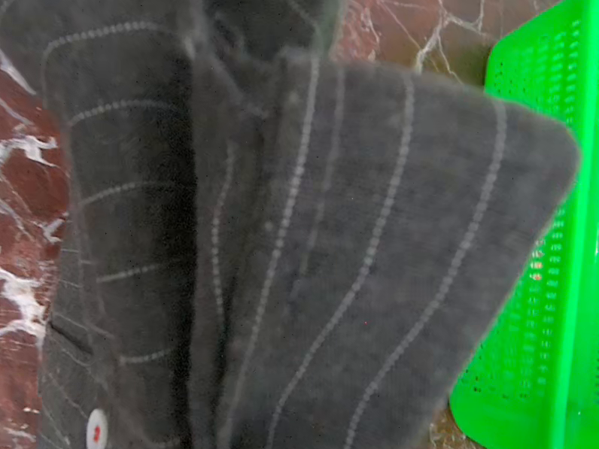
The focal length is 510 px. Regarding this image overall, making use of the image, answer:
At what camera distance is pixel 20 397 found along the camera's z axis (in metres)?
0.214

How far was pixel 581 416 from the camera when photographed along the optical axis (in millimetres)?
513

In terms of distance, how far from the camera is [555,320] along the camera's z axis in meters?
0.328

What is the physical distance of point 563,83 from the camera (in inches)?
14.95

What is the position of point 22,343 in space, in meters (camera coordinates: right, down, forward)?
(-0.129, 0.052, 0.216)

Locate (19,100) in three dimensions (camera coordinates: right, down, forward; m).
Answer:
(-0.131, -0.054, 0.221)

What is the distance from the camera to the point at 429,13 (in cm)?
41.7

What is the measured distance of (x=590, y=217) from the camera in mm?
551

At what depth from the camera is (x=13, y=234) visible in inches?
8.51

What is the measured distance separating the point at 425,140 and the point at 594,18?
0.353 metres

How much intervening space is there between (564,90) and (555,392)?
18.8cm

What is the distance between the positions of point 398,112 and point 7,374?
0.219 metres

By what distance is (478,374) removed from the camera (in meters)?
0.385

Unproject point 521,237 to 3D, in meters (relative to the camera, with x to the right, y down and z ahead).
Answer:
(0.027, 0.002, 0.069)

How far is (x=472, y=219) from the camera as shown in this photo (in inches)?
2.67
